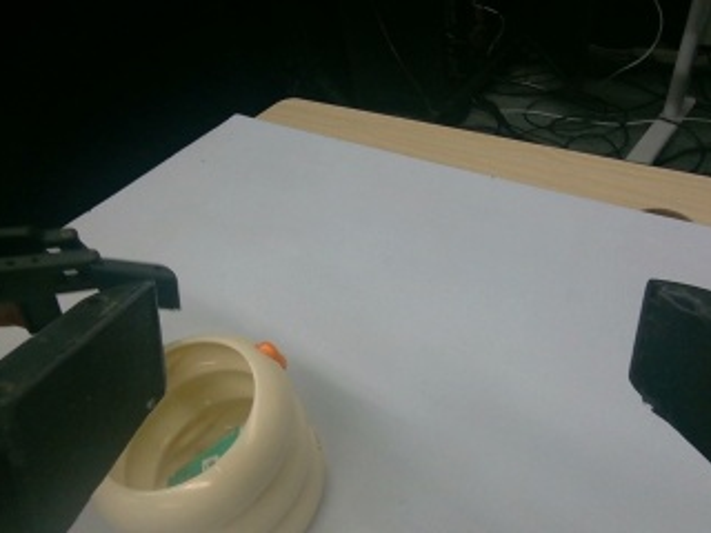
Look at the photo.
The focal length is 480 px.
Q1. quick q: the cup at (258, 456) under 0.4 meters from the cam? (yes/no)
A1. yes

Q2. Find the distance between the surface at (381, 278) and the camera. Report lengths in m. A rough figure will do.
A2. ~0.40 meters

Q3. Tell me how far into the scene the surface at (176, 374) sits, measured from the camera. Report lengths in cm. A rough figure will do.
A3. ~26 centimeters

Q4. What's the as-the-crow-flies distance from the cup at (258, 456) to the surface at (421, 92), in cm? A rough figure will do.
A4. ~160 centimeters

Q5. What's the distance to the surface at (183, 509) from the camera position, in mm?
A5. ~195 millimeters

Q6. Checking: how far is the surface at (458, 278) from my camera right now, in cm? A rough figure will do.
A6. ~38 centimeters

